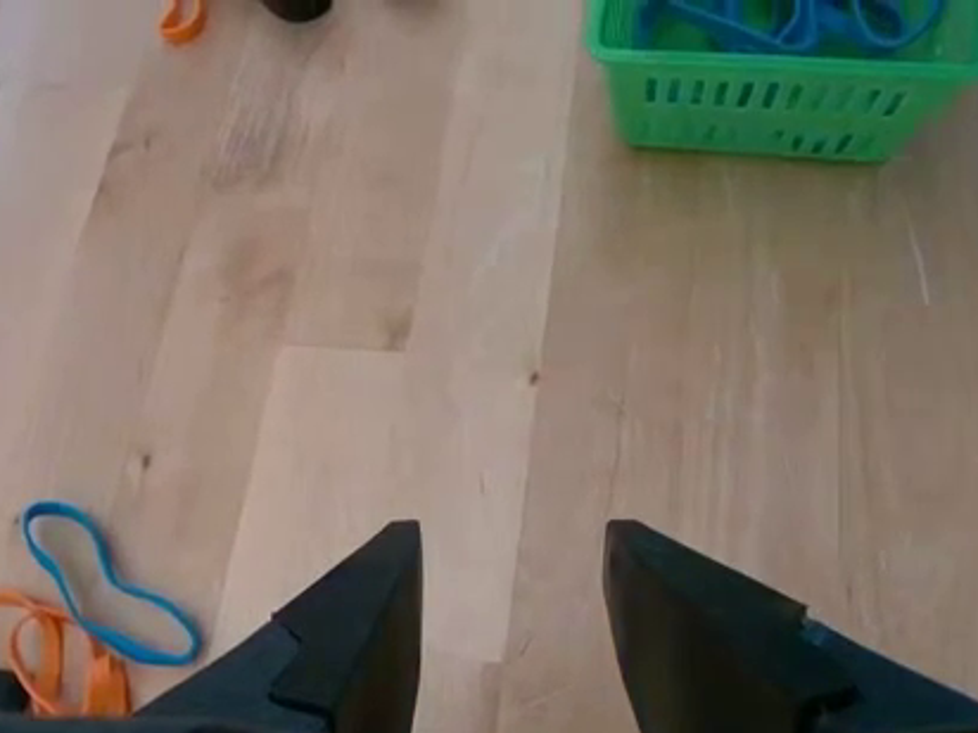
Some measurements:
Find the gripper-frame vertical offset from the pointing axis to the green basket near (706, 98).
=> Up: 0.072 m.
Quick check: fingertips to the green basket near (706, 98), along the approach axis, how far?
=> Around 0.163 m.
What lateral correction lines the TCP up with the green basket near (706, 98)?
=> Right: 0.070 m.
